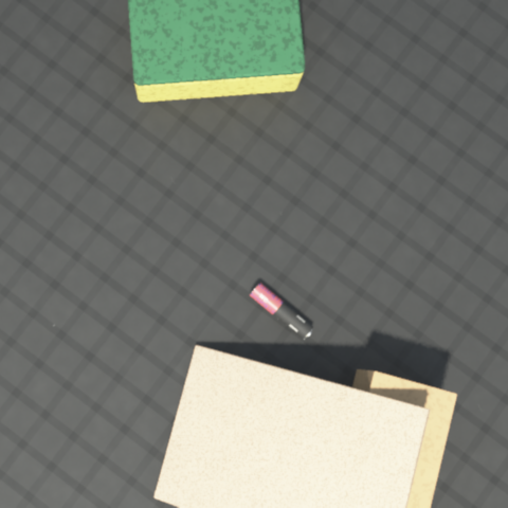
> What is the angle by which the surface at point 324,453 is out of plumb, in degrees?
64
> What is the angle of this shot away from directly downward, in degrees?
8
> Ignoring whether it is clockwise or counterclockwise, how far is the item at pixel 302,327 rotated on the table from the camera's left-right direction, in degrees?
40
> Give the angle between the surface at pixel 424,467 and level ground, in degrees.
0
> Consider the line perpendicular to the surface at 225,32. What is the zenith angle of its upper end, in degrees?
0
